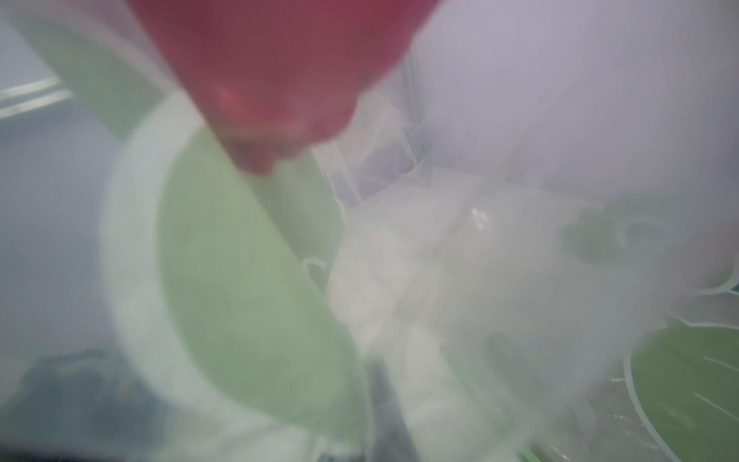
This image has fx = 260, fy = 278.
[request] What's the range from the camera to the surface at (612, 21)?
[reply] 35.1 cm
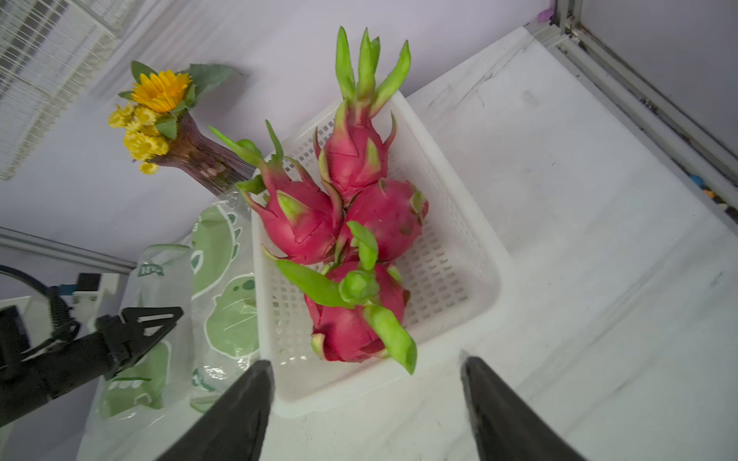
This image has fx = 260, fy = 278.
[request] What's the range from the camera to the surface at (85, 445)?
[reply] 55.9 cm
